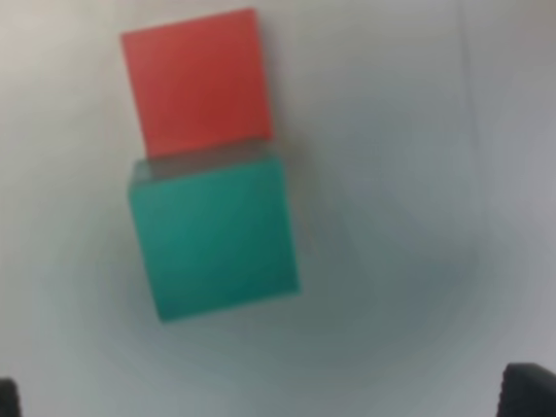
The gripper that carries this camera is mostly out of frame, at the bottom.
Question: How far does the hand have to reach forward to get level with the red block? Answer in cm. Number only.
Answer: 8.9

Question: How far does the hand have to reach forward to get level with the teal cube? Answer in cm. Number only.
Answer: 5.5

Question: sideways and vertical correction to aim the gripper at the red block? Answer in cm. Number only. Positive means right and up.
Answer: [-1.3, +5.3]

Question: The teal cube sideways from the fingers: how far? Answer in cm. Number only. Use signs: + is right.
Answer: -0.9

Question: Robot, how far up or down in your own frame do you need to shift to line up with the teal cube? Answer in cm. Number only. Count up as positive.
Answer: +2.2

